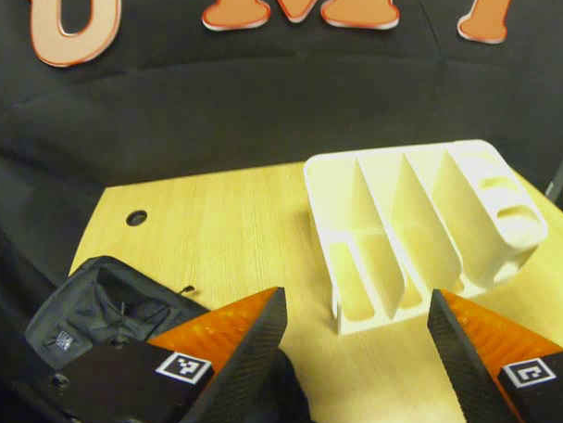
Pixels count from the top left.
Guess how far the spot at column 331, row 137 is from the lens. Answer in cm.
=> roughly 71 cm
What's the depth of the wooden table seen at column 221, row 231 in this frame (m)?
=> roughly 0.61 m
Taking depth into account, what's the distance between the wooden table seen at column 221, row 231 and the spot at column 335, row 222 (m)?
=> roughly 0.24 m
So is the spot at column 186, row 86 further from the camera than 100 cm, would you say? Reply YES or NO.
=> NO
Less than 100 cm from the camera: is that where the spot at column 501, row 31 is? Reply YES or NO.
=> YES
